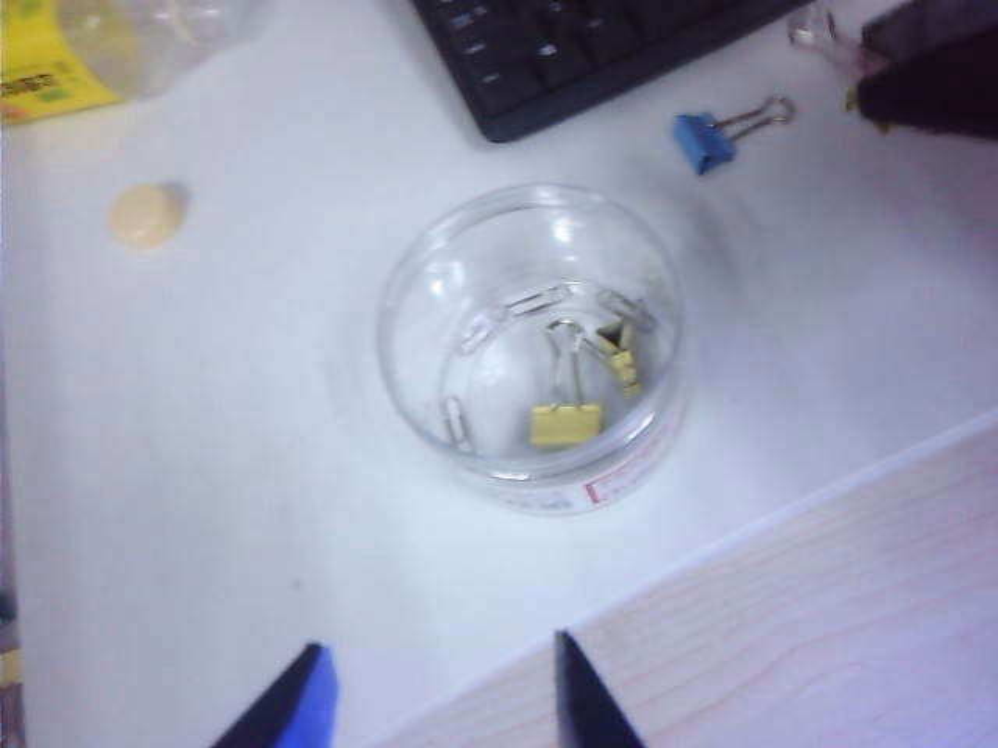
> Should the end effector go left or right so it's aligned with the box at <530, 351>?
Right.
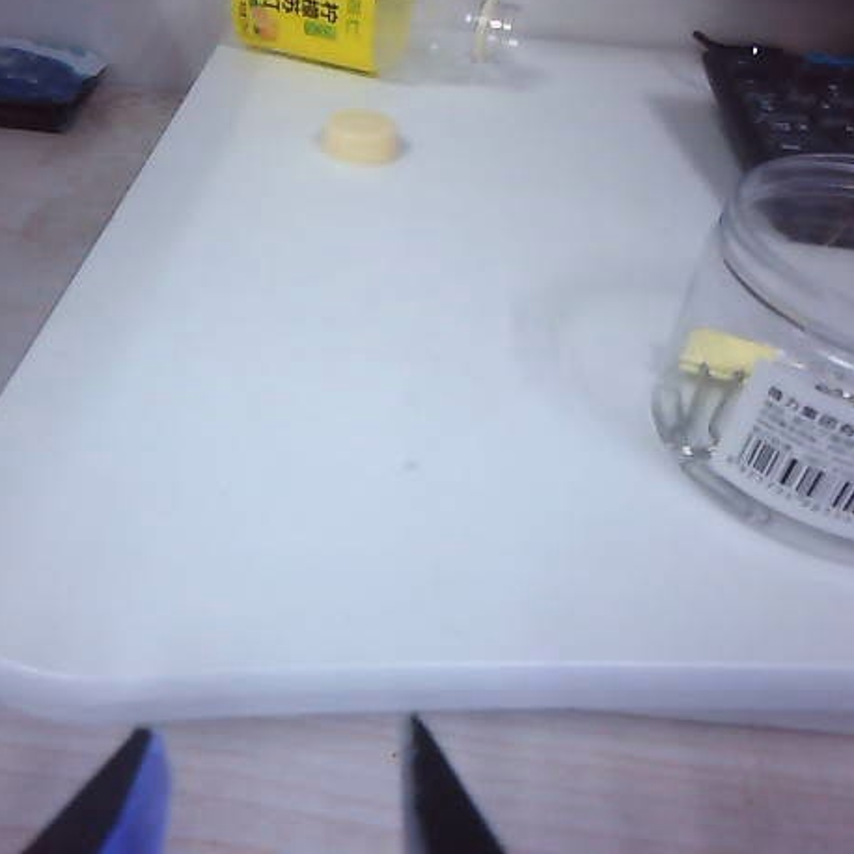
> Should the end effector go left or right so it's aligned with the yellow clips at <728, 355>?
Right.
